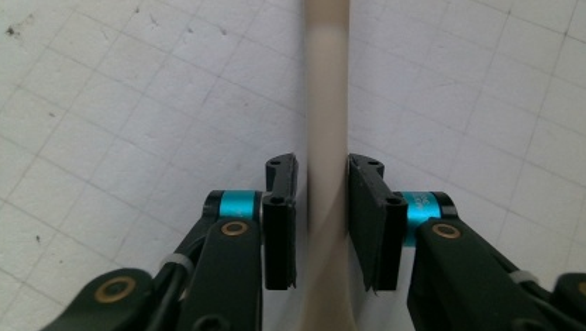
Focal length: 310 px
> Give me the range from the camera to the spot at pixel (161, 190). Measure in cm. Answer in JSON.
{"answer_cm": 11.3}
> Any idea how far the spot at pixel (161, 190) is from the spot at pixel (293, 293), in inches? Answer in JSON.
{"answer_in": 2.4}
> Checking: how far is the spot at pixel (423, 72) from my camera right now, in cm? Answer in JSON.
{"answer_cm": 12.3}
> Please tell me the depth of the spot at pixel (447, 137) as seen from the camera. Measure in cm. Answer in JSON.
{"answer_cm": 11.7}
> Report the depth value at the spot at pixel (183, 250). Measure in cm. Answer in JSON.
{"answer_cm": 6.9}
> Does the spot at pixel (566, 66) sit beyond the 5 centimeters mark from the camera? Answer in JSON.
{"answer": true}
